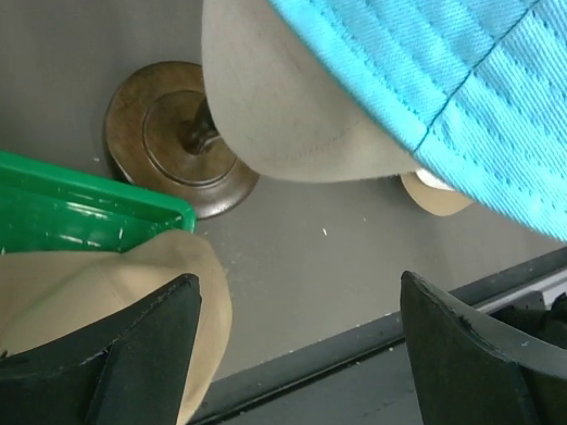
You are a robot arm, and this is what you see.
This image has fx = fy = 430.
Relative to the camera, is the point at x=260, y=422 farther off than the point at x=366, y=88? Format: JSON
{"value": true}
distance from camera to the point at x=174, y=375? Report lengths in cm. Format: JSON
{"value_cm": 12.0}
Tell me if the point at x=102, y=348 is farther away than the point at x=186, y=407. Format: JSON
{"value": false}
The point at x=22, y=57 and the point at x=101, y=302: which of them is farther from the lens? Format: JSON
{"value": "point at x=22, y=57"}
